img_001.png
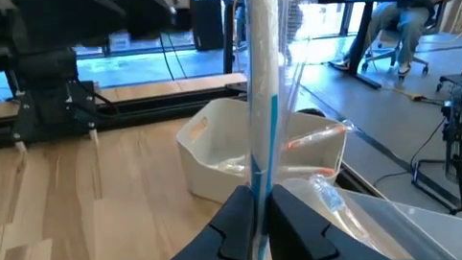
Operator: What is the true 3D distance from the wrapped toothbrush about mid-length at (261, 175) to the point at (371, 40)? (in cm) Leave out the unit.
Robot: 341.9
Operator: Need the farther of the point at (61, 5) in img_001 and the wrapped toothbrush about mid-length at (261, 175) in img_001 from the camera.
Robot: point at (61, 5) in img_001
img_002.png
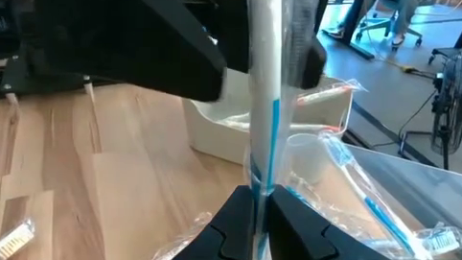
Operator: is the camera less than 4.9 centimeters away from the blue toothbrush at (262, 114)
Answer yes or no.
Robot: no
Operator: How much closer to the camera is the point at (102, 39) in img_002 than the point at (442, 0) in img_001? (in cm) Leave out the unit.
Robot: 271.9
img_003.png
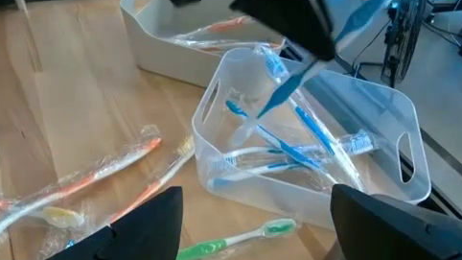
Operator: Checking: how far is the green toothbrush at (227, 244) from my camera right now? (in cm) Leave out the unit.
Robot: 26.8
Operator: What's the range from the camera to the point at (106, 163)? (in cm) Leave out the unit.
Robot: 30.5
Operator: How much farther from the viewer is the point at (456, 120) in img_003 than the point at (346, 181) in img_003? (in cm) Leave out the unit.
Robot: 154.6
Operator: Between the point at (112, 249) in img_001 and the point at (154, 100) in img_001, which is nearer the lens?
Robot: point at (112, 249) in img_001
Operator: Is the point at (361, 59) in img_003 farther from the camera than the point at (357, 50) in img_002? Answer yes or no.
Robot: no
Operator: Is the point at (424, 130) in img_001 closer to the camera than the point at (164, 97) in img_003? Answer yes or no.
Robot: no
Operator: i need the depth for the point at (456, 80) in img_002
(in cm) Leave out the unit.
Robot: 155.8
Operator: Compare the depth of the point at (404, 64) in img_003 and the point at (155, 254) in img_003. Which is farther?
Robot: point at (404, 64) in img_003
